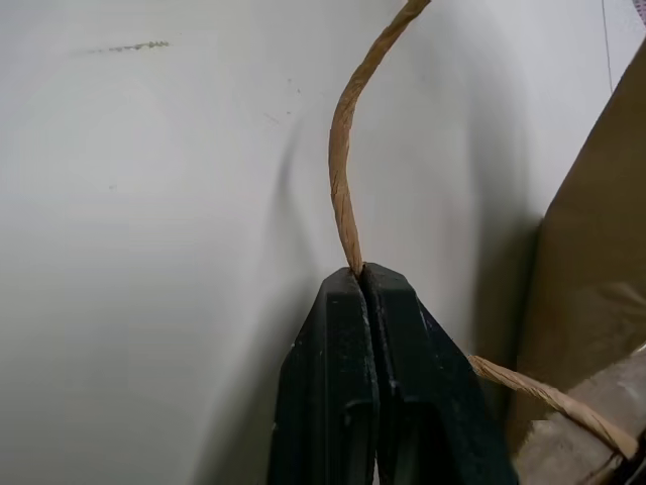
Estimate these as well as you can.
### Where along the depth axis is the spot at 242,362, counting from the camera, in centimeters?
8.8 centimeters.

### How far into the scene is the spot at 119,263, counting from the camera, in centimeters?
7.8 centimeters.

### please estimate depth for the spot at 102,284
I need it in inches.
3.0 inches.

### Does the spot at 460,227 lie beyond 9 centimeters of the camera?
Yes.

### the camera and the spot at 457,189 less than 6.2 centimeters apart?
No.

